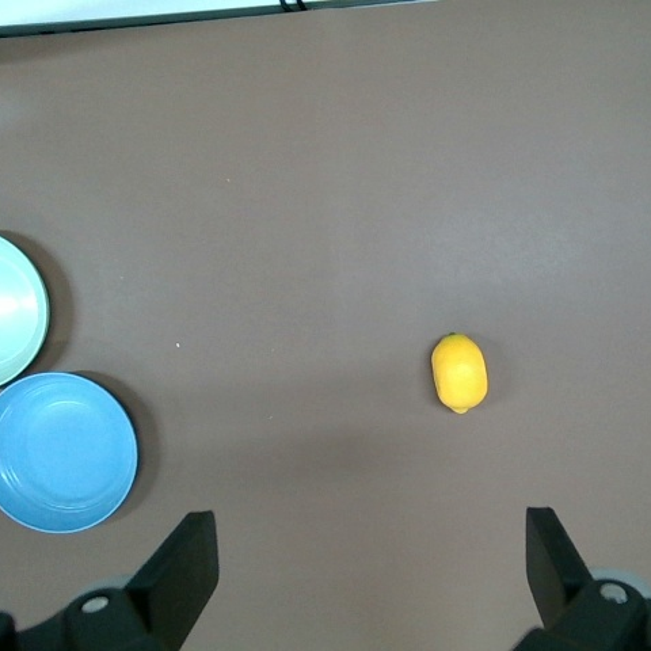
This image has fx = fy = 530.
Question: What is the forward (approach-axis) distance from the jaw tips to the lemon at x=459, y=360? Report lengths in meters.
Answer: roughly 0.423 metres

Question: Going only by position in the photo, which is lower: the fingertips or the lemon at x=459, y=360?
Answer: the fingertips

